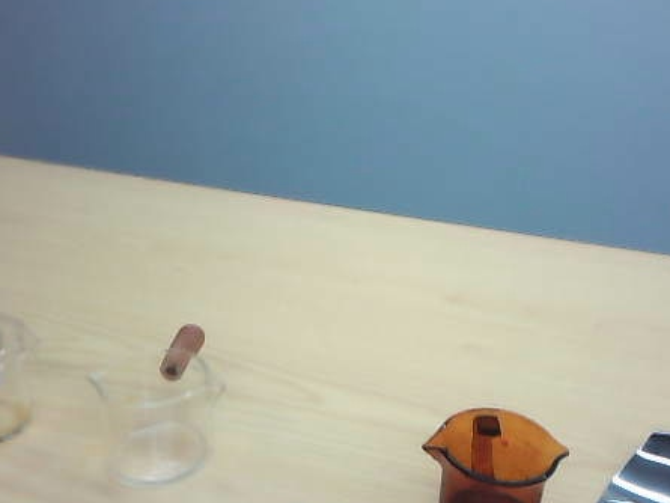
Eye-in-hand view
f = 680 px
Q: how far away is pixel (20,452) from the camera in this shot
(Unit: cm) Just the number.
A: 41.3
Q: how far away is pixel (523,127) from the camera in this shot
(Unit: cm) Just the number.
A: 124.2
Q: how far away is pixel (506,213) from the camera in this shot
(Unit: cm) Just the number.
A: 131.9
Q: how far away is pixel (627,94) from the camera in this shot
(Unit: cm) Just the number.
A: 113.1
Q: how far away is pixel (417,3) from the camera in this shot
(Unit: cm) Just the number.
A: 127.2
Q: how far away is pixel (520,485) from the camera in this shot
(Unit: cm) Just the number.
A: 30.5
